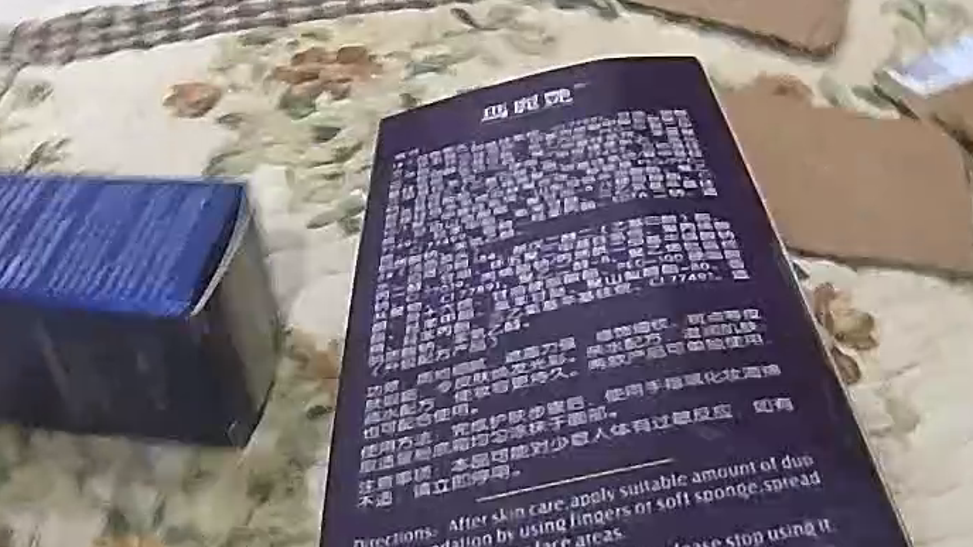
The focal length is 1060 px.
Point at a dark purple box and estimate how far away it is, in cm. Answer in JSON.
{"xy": [611, 522], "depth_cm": 9.7}
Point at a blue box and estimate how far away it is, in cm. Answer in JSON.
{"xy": [85, 306], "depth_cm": 15.4}
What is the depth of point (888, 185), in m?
0.24
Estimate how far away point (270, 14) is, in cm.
29.0
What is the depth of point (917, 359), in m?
0.21
